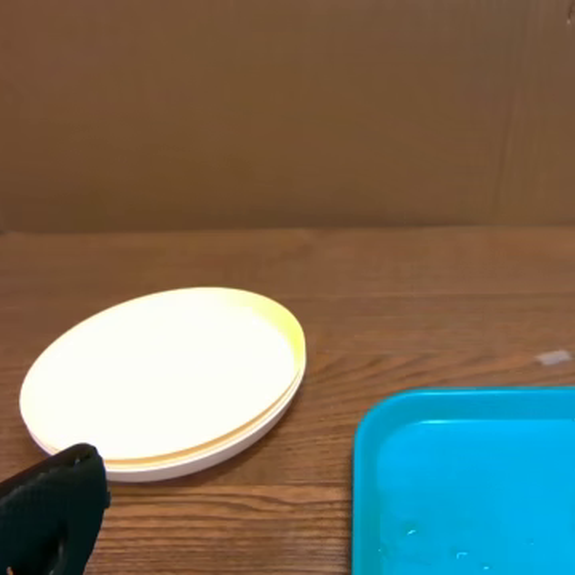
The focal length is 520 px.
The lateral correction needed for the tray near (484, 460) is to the right.
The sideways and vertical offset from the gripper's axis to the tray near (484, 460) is 0.077 m right and 0.157 m down.
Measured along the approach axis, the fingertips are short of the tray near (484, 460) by 0.163 m.
